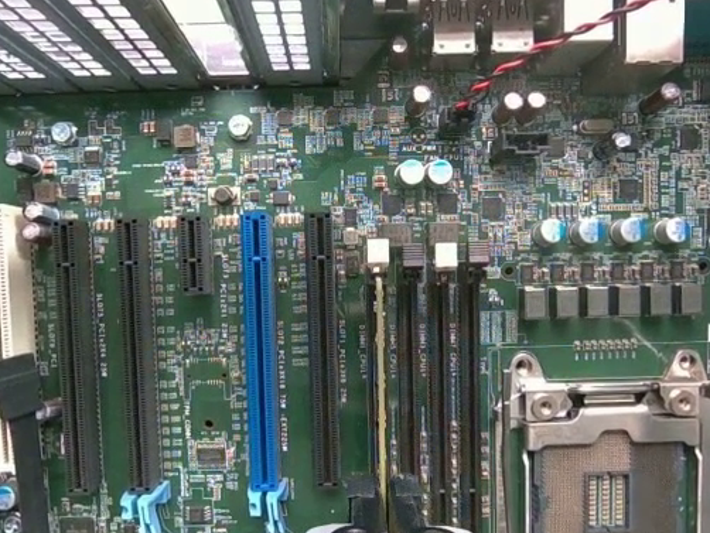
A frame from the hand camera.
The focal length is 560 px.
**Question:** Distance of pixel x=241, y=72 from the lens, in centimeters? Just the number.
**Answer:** 18

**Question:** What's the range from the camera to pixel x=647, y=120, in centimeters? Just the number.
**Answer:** 19

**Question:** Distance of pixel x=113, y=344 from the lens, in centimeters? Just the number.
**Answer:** 19

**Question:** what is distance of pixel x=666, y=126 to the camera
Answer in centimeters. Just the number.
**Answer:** 19

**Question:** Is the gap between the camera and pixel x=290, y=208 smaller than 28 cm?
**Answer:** Yes

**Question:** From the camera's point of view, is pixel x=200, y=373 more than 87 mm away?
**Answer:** Yes

